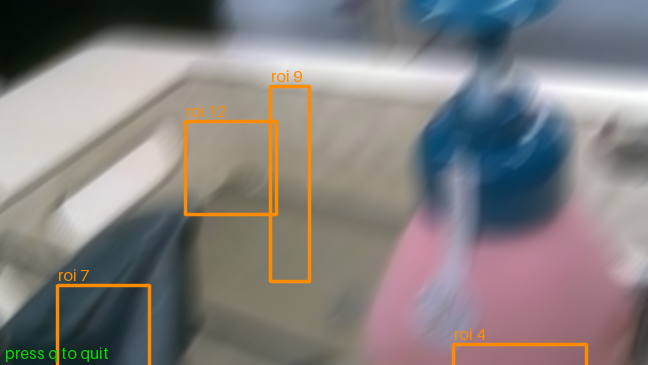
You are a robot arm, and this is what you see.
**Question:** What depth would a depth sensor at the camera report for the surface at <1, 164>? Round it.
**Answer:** About 0.49 m from the camera.

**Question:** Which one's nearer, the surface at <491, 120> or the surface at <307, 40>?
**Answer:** I'd say the surface at <491, 120>.

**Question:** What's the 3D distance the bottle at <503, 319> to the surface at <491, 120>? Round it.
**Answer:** About 0.05 m.

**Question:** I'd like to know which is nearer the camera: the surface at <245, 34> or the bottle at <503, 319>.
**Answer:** the bottle at <503, 319>

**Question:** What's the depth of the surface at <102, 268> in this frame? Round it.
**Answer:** Close to 0.08 m.

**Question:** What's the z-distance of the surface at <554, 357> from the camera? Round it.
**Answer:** It's 0.16 m away.

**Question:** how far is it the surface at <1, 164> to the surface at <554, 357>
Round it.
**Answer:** About 0.45 m.

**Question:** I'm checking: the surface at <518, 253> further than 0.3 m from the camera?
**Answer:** no

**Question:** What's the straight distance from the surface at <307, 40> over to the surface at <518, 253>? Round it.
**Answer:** My estimate is 2.07 m.

